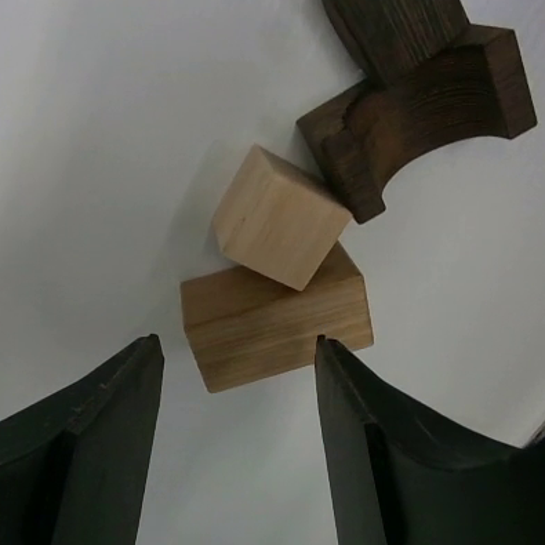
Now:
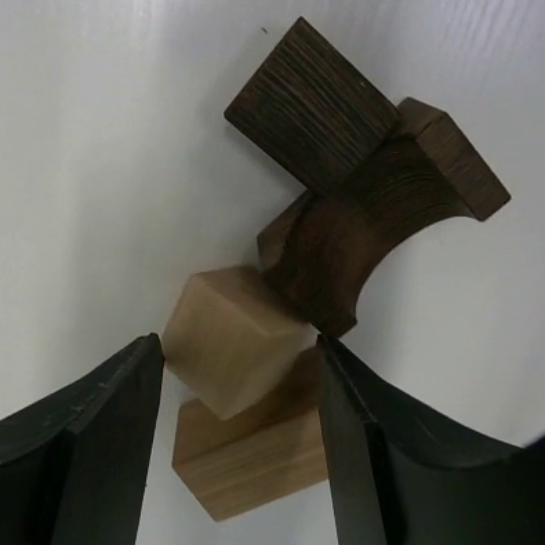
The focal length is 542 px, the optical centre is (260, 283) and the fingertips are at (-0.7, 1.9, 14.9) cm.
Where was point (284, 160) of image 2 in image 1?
[362, 40]
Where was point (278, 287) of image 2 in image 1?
[331, 158]
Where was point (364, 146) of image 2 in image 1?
[433, 46]
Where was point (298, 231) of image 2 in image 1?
[351, 115]
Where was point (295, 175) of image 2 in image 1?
[366, 58]
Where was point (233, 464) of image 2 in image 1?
[241, 334]
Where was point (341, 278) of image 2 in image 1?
[380, 166]
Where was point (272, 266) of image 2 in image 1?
[331, 137]
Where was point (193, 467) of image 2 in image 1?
[203, 332]
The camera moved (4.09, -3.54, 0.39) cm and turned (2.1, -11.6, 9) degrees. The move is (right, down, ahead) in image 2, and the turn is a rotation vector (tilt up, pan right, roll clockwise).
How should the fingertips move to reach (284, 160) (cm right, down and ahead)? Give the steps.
Match in image 1: (362, 40)
Lens distortion: small
Without the rotation = (362, 40) rotated by (-2.1, 11.6, -9) degrees = (438, 29)
Disparity in x = 438 - 284 = 154 px
Pixels from centre = 438 - 260 = 178 px
Depth = (focal length * move right - pixels from centre * move ahead) / disparity = (542 * 4.09 - 178 * 0.39) / 154 = (2216.78 - 69.42) / 154 = 2147.36 / 154 = 13.9 cm
Right of the camera = (x - centre x) * depth / focal length = (284 - 260) * 13.9 / 542 = 0.6 cm
Down from the camera = (y - centre y) * depth / focal length = (160 - 283) * 13.9 / 542 = -3.2 cm
From the fingertips = (right, down, depth) - fingertips = (0.6, -3.2, 13.9) - (-0.7, 1.9, 14.9) = (1.3, -5.1, -1.0) cm
Would the fingertips close on that exact spot? no
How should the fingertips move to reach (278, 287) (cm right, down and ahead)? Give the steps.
Match in image 1: (331, 158)
Lens distortion: small
Without the rotation = (331, 158) rotated by (-2.1, 11.6, -9) degrees = (426, 155)
Disparity in x = 426 - 278 = 148 px
Pixels from centre = 426 - 260 = 166 px
Depth = (focal length * move right - pixels from centre * move ahead) / disparity = (542 * 4.09 - 166 * 0.39) / 148 = (2216.78 - 64.74) / 148 = 2152.04 / 148 = 14.5 cm
Right of the camera = (x - centre x) * depth / focal length = (278 - 260) * 14.5 / 542 = 0.5 cm
Down from the camera = (y - centre y) * depth / focal length = (287 - 283) * 14.5 / 542 = 0.1 cm
From the fingertips = (right, down, depth) - fingertips = (0.5, 0.1, 14.5) - (-0.7, 1.9, 14.9) = (1.2, -1.8, -0.4) cm
Would the fingertips close on that exact spot? maybe
